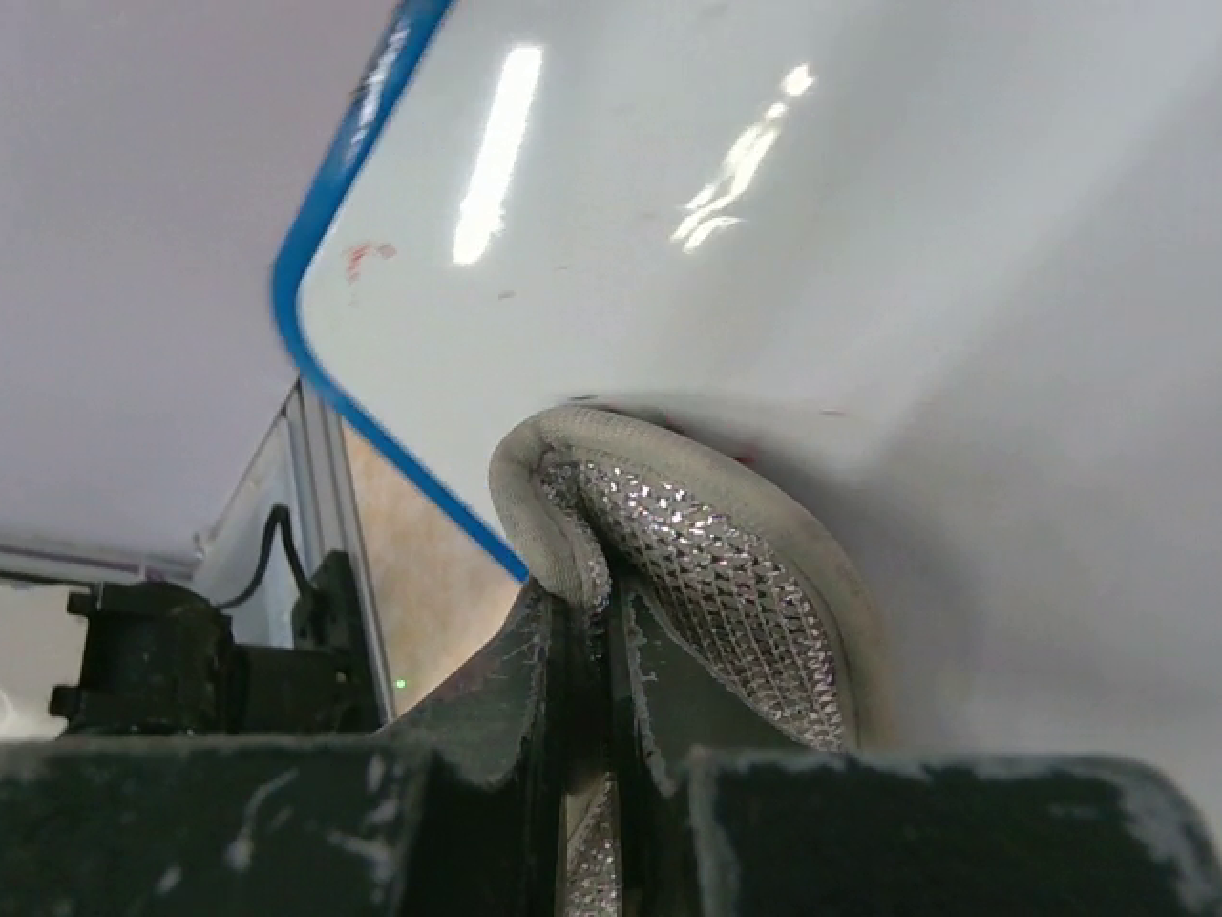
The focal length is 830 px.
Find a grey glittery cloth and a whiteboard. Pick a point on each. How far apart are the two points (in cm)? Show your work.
Grey glittery cloth: at (606, 482), depth: about 13.3 cm
Whiteboard: at (779, 266), depth: about 12.2 cm
Offset in the image plane: about 4.1 cm
Depth offset = 13.3 - 12.2 = 1.1 cm
Distance = sqrt(offset in the image plane^2 + depth offset^2) = sqrt(4.1^2 + 1.1^2) = 4.2 cm
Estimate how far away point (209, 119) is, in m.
0.53
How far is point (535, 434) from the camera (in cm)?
13.6
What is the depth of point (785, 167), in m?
0.11
